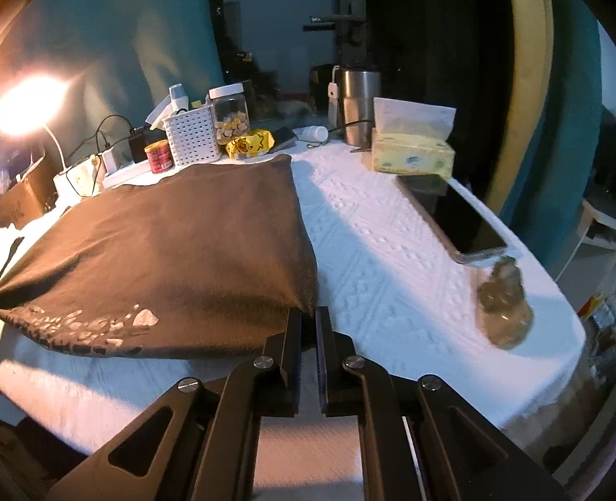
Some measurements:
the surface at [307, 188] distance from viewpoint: 12.5 inches
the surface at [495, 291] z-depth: 5.7 inches
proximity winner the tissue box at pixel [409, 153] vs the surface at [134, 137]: The tissue box at pixel [409, 153]
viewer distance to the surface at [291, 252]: 6.8 inches
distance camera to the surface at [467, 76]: 18.1 inches
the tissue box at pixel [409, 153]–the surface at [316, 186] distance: 5.6 inches
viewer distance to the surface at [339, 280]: 7.7 inches
